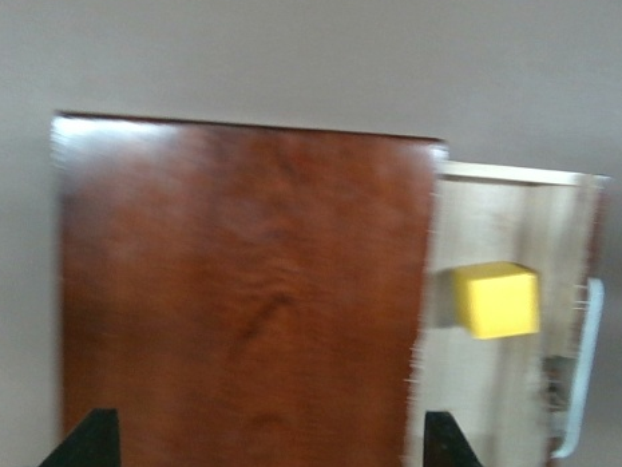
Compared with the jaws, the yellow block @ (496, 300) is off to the right.
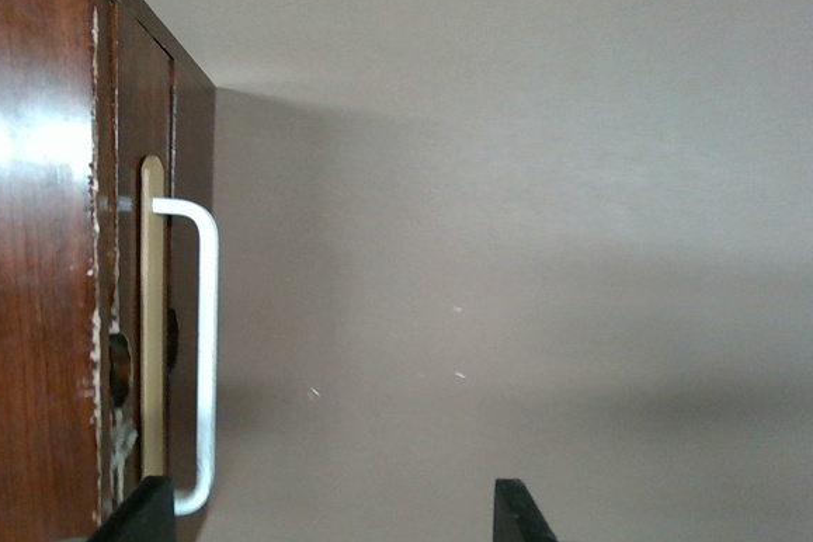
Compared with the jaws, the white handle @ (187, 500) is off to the left.
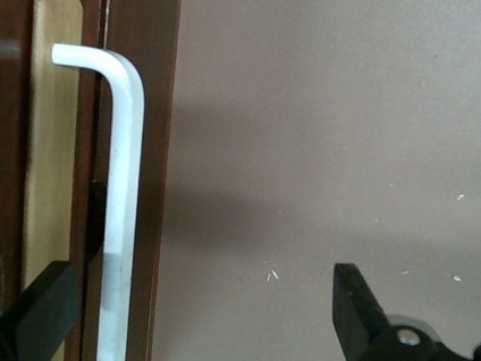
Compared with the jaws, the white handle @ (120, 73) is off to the left.
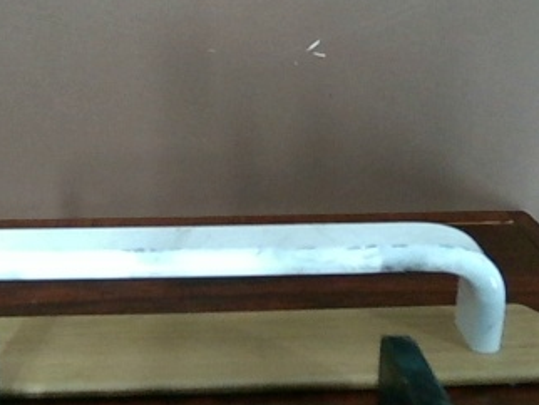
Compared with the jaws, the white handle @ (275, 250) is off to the right.
